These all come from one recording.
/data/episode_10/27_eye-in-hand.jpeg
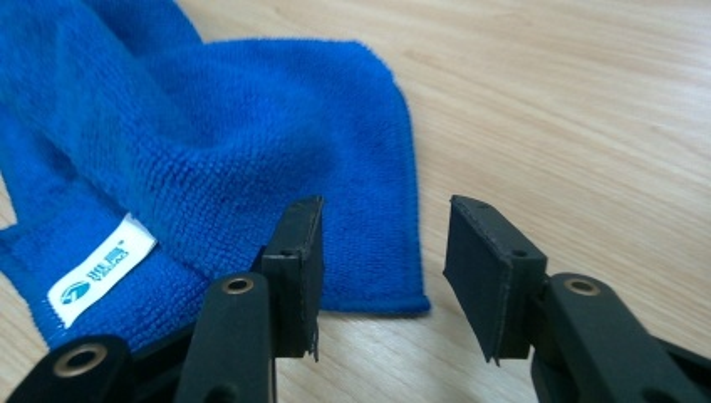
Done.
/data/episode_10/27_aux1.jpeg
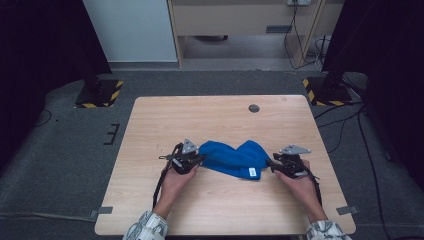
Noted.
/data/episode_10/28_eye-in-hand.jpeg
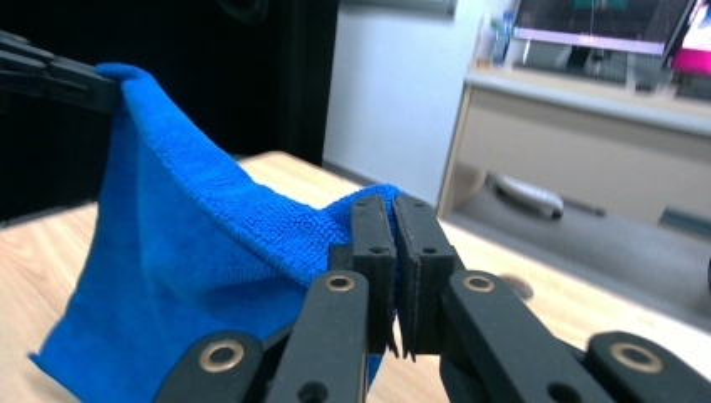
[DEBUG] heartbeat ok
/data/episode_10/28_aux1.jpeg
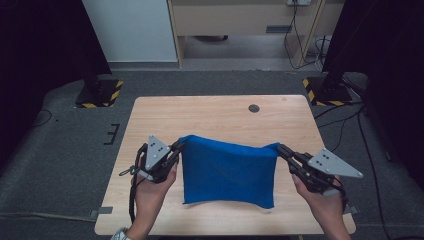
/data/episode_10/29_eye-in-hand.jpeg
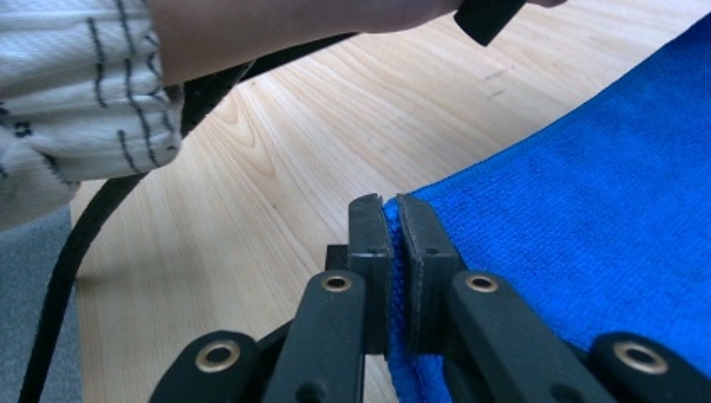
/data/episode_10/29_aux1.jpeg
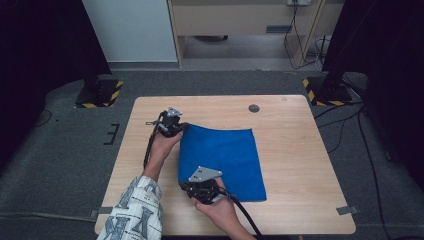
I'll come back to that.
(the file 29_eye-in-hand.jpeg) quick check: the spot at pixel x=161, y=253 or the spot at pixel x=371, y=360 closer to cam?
the spot at pixel x=371, y=360

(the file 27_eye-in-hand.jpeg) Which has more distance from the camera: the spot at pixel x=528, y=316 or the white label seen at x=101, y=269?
the white label seen at x=101, y=269

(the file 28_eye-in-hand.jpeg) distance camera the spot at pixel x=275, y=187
0.663 m

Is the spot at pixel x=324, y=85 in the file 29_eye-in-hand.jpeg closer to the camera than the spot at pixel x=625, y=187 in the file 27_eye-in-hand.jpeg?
no

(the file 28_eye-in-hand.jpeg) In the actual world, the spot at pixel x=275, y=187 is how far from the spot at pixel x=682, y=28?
1.506 m

